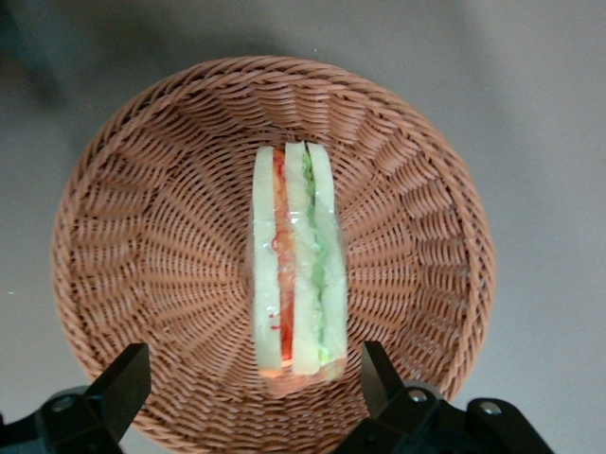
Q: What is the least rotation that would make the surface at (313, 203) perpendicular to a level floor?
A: ~38 deg
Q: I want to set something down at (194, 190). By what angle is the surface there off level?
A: ~7 deg
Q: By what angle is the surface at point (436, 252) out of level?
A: ~62 deg
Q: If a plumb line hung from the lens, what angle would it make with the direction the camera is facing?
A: ~11 deg
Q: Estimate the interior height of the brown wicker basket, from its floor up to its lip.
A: ~4.2 cm
